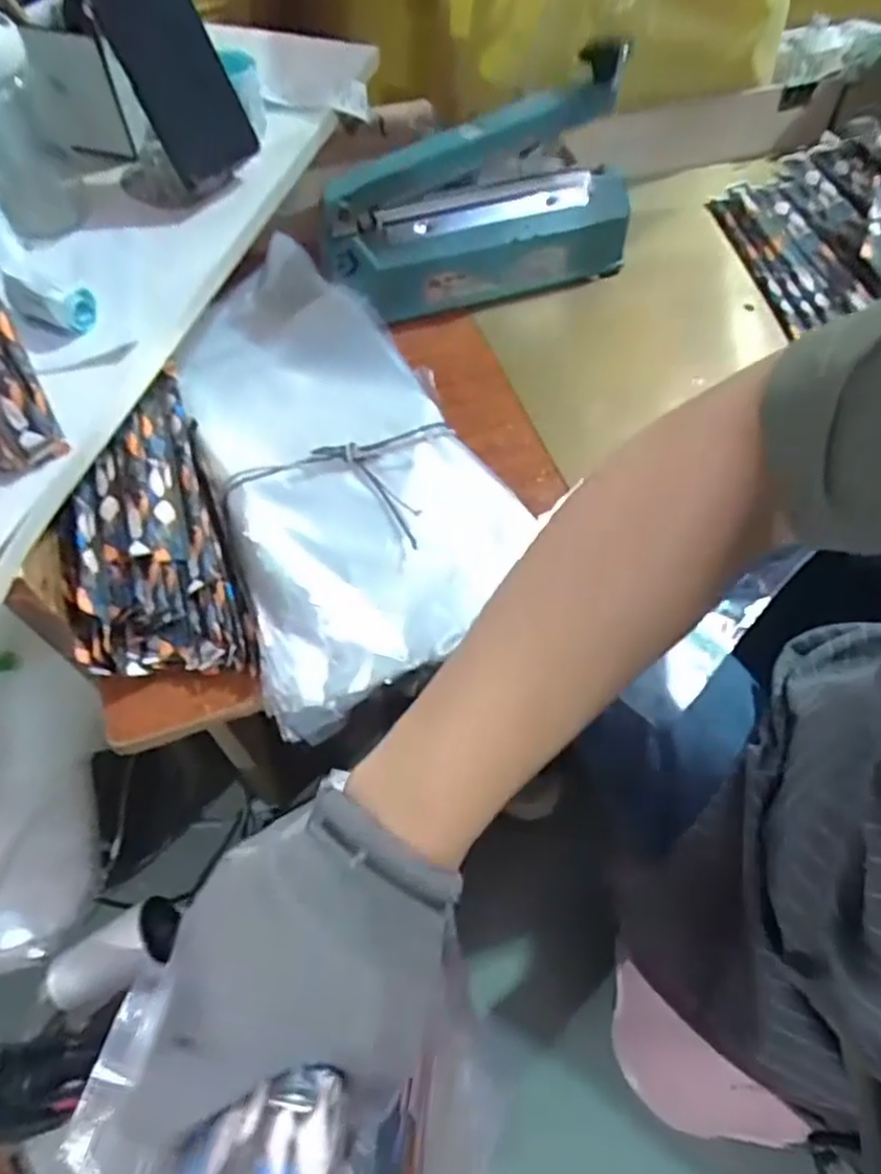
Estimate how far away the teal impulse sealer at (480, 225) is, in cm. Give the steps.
Opposite edges: (323, 253), (617, 97)
Real span ~ 30.4 cm
Apparent span = sqrt((617 - 323)**2 + (253 - 97)**2) = 333 px
Focal length ~ 710 px
Depth = focal length * real span / apparent span = 710 * 30.4 / 333 = 64.8 cm
